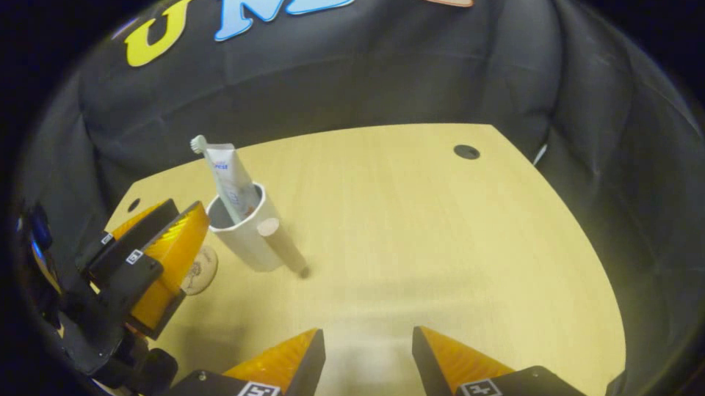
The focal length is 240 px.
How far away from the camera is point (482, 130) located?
497 millimetres

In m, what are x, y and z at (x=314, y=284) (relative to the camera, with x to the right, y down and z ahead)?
(-0.047, 0.115, 0.261)

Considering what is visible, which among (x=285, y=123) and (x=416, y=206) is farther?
(x=285, y=123)

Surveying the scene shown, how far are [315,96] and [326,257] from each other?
42.7 centimetres

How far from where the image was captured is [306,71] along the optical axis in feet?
1.512

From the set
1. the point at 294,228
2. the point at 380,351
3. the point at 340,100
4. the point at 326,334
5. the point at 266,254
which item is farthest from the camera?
the point at 340,100

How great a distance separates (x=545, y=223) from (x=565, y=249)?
0.199 ft

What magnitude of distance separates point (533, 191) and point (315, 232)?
1.241 feet

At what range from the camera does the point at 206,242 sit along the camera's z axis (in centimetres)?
33.2

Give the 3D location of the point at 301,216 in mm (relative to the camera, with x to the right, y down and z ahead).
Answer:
(-77, 30, 346)

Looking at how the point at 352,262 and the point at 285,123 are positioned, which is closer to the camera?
the point at 352,262

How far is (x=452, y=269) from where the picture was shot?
250 mm

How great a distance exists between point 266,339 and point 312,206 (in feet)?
0.743

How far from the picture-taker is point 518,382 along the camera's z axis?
4.4 centimetres

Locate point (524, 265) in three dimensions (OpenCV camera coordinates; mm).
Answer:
(224, 91, 234)

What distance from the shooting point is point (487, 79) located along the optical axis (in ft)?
1.502

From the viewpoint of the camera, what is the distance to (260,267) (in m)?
0.268

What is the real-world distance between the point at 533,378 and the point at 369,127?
1.861ft

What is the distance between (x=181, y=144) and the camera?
1.845ft

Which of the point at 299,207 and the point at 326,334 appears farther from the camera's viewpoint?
the point at 299,207

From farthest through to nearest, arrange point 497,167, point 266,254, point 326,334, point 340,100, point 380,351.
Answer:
point 340,100 > point 497,167 > point 266,254 > point 326,334 > point 380,351

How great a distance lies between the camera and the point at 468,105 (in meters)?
0.524

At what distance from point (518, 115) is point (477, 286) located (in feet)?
1.828
